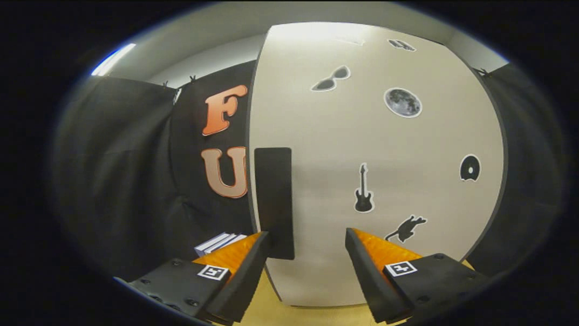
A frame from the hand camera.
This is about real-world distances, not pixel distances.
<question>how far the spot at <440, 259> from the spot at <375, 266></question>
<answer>4.1 centimeters.</answer>
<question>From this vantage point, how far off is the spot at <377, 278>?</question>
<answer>6.4 centimeters.</answer>
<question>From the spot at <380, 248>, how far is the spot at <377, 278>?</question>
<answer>3.7 centimeters.</answer>
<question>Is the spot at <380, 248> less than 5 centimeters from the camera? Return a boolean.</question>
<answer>False</answer>
